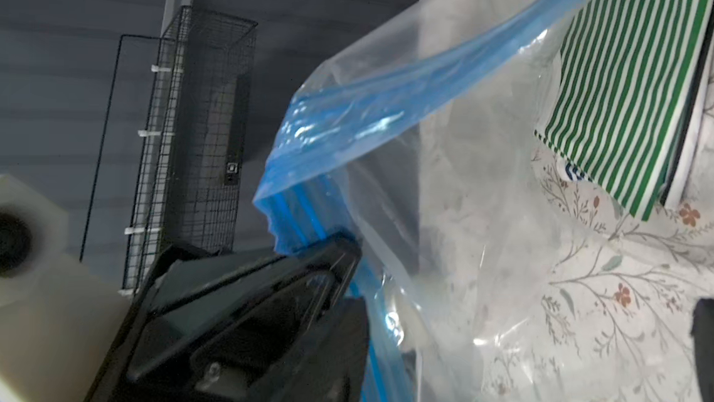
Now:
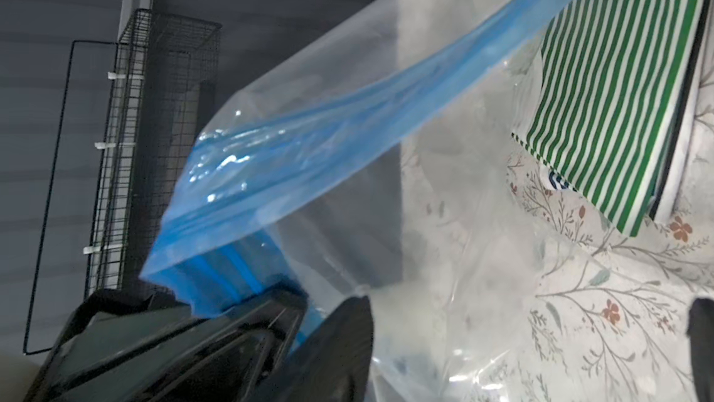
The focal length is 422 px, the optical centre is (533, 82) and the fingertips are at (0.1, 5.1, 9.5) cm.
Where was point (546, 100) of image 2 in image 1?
[564, 96]
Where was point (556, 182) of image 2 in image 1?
[572, 173]
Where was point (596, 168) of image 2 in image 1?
[611, 159]
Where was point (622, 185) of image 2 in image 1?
[635, 174]
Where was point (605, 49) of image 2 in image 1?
[621, 48]
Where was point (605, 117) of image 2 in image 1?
[620, 111]
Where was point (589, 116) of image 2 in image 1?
[605, 110]
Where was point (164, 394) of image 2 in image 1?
[240, 322]
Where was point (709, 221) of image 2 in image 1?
out of view
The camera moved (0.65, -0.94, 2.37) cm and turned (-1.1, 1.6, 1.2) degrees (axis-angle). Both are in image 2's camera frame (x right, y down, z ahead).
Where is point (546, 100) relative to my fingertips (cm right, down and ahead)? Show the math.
Match in image 1: (564, 96)
Lens distortion: small, but non-square pixels can throw off triangulation
Depth by eye ≈ 34.4 cm
Right of the camera = (x − centre x) × depth / focal length = (546 − 533) × 34.4 / 422 = 1.1 cm
Down from the camera = (y − centre y) × depth / focal length = (100 − 82) × 34.4 / 422 = 1.5 cm
Offset = (right, down, depth) − fingertips = (1.1, 1.5, 34.4) − (0.1, 5.1, 9.5) = (1.0, -3.6, 24.9) cm
Between the fingers? no
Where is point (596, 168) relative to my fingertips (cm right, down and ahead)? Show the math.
Match in image 1: (611, 159)
Lens distortion: small
Corrected for the turn = (611, 159) rotated by (1.1, -1.6, -1.2) degrees = (600, 149)
Parallax in y = 149 − 168 = -19 px
Pixels from centre = 149 − 82 = 67 px
Depth = (focal length × move down − pixels from centre × move ahead) / parallax = (422 × (-0.94) − 67 × 2.37) / (-19) = (-396.68 − 158.79) / (-19) = -555.47 / (-19) = 29.2 cm
Right of the camera ≈ 4.4 cm
Down from the camera ≈ 5.6 cm
Offset = (right, down, depth) − fingertips = (4.4, 5.6, 29.2) − (0.1, 5.1, 9.5) = (4.3, 0.5, 19.7) cm
Between the fingers? no
